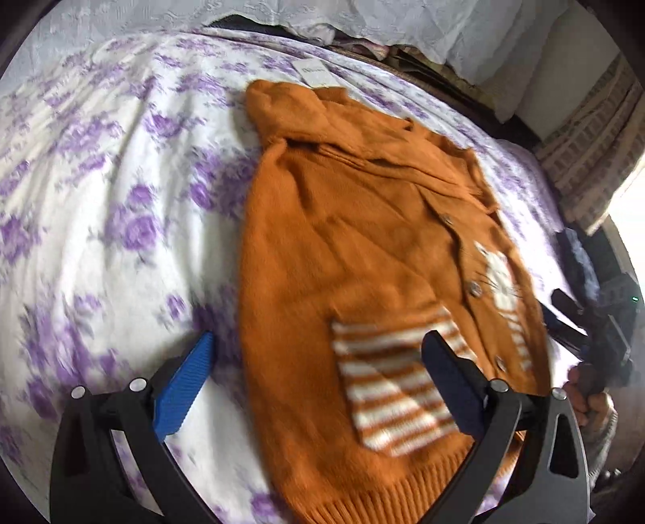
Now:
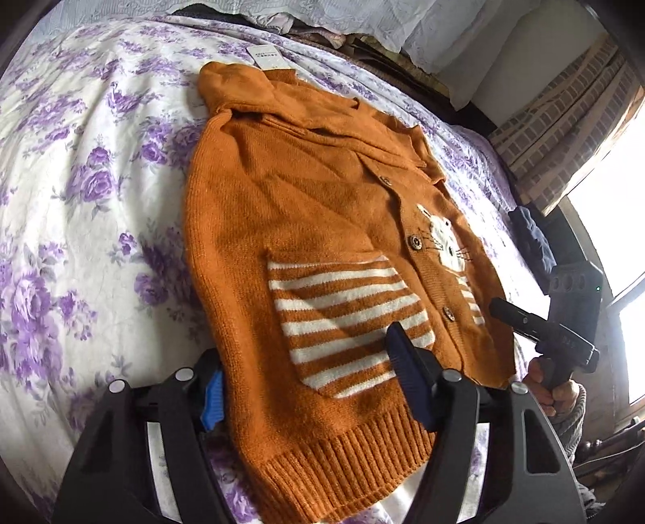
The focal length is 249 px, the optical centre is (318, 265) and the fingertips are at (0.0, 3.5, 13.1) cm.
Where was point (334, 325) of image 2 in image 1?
[395, 386]
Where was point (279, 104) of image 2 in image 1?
[336, 130]
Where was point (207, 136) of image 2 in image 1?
[261, 173]
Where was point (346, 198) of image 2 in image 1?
[410, 244]
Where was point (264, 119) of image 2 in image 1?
[321, 149]
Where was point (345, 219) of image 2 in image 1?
[409, 269]
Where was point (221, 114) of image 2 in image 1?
[275, 145]
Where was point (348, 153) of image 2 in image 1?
[408, 187]
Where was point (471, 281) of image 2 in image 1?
[521, 320]
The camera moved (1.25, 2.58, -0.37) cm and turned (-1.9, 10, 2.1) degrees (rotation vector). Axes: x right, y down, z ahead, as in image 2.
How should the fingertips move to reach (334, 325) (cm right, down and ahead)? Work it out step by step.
In image 1: (395, 386)
Lens distortion: too large to triangulate
Estimated depth ≈ 11.3 cm
Right of the camera = (x - centre x) * depth / focal length = (334 - 318) * 11.3 / 249 = 0.7 cm
Down from the camera = (y - centre y) * depth / focal length = (325 - 265) * 11.3 / 249 = 2.7 cm
Offset = (right, down, depth) - fingertips = (0.7, 2.7, 11.3) - (0.0, 3.5, 13.1) = (0.7, -0.8, -1.8) cm
Is that point where the fingertips would close? maybe
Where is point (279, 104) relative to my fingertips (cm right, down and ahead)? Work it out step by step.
In image 1: (336, 130)
Lens distortion: too large to triangulate
Estimated depth ≈ 19.0 cm
Right of the camera ≈ -3.6 cm
Down from the camera ≈ -14.7 cm
Offset = (right, down, depth) - fingertips = (-3.6, -14.7, 19.0) - (0.0, 3.5, 13.1) = (-3.6, -18.2, 5.9) cm
Is that point where the fingertips would close? no
